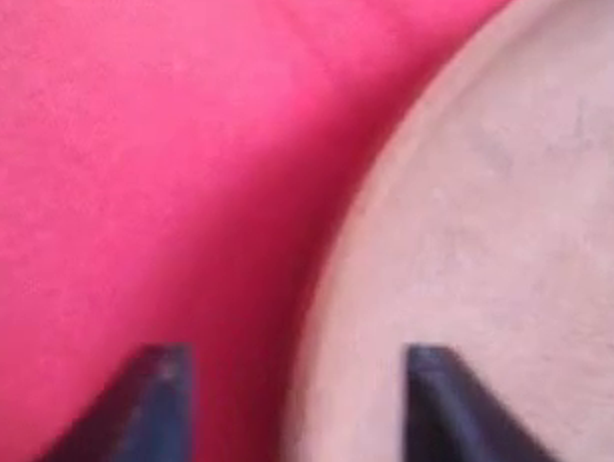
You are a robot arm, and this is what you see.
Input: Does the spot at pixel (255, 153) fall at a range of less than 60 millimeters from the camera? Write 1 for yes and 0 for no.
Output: 0
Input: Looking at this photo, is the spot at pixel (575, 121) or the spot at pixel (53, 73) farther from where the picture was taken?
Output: The spot at pixel (575, 121).
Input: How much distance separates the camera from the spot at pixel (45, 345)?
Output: 131 millimeters.
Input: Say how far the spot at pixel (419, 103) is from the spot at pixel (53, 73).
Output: 50 millimeters.
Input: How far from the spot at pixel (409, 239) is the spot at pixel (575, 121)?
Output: 32 millimeters.
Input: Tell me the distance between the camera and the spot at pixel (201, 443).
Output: 138 millimeters.
